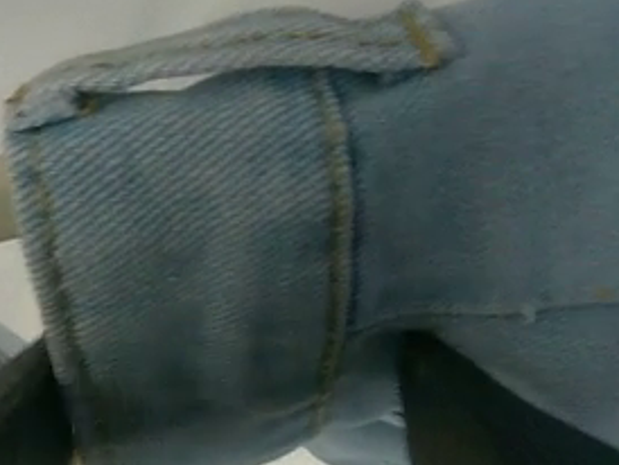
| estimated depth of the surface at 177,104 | 4.4 inches |
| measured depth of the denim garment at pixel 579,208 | 5.3 inches |
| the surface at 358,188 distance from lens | 4.7 inches |
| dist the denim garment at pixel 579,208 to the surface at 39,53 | 15.1 inches |
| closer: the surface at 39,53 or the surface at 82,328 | the surface at 82,328 |
